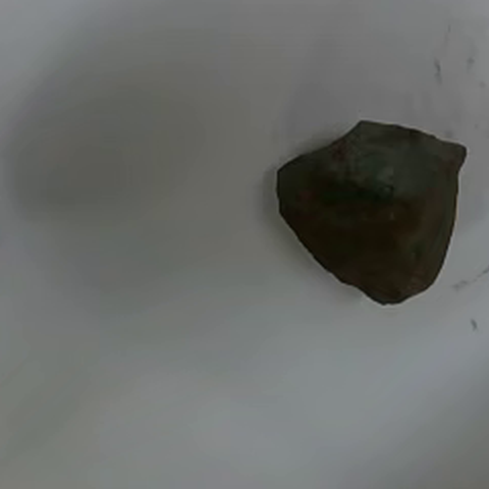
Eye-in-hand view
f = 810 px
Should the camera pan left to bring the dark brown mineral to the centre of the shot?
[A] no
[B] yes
A
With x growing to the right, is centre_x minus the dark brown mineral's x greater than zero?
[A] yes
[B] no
B
